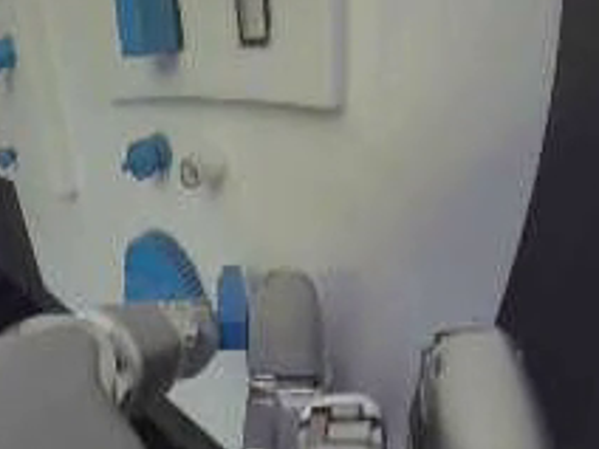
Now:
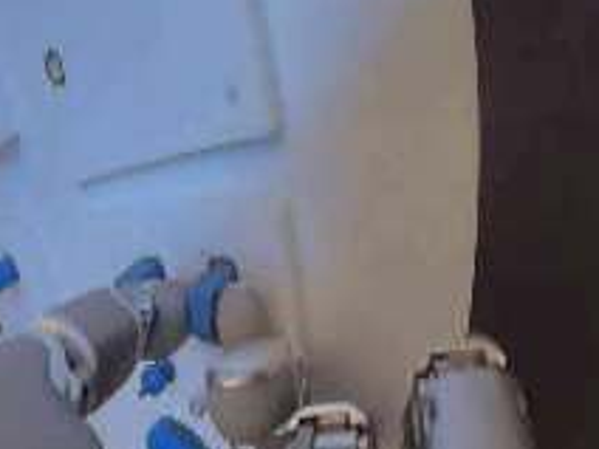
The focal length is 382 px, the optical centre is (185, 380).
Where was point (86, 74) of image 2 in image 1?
out of view
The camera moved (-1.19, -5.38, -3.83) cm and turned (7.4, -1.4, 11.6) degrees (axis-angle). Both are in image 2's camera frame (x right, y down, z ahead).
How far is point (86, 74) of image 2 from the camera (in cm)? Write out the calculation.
Match in image 1: out of view, so can't triangulate
Depth ≈ 12.4 cm
